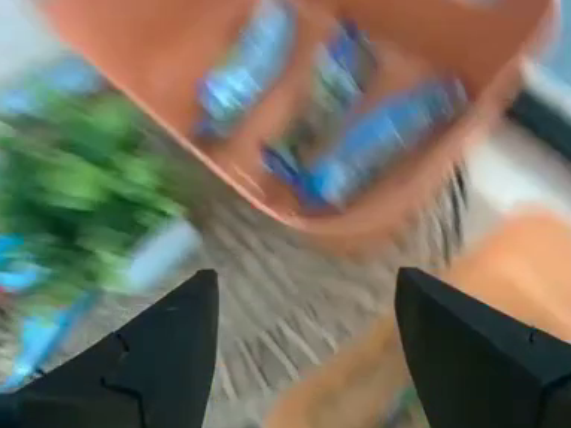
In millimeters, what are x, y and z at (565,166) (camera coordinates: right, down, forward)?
(183, -31, 320)

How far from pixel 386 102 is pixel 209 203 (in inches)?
5.75

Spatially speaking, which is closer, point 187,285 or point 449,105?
point 187,285

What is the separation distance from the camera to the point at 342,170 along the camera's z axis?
1.045ft

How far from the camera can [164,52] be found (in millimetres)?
395

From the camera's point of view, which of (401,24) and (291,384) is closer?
(291,384)

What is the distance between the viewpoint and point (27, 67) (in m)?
0.45

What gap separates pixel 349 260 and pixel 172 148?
0.14 meters

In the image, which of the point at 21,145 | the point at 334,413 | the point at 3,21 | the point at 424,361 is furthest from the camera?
the point at 3,21

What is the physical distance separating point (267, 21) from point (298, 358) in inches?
9.65

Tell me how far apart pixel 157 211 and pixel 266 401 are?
0.472ft

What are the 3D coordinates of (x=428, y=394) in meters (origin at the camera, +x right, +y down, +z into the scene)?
(0.027, 0.034, 0.092)

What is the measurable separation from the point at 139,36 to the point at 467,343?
364mm

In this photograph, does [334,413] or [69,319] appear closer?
[334,413]

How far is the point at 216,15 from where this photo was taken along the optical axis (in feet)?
1.32

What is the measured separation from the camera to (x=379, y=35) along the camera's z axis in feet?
1.17

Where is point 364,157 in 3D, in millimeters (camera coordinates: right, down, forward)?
(52, -37, 321)

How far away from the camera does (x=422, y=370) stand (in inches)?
3.69

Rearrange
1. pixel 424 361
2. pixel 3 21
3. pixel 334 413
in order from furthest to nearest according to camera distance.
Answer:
pixel 3 21 → pixel 334 413 → pixel 424 361

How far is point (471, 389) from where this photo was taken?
0.251ft

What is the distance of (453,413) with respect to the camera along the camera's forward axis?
83mm

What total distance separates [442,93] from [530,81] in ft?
0.21

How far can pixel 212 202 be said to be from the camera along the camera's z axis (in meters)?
0.36
